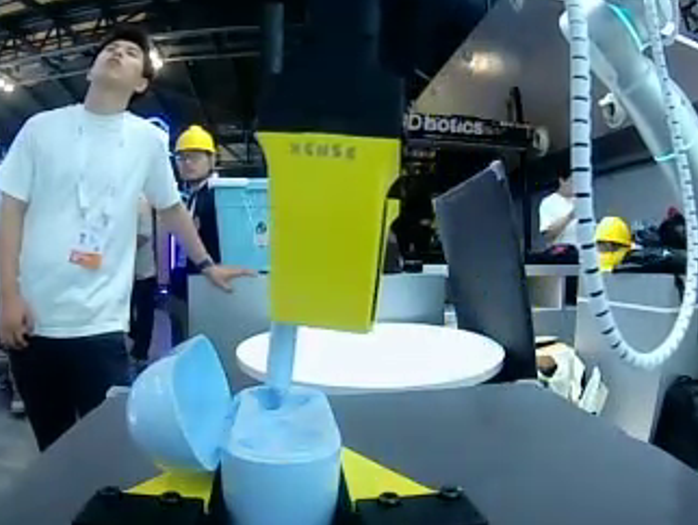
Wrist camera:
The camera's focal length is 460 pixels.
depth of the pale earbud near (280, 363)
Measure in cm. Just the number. 9.9
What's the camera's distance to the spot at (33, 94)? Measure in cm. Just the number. 512.7
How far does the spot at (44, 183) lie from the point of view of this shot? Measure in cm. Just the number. 86.3
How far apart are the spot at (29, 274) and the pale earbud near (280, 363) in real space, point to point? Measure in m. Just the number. 1.027
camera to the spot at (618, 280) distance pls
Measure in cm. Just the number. 189.5
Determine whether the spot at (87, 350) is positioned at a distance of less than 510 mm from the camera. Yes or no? No.
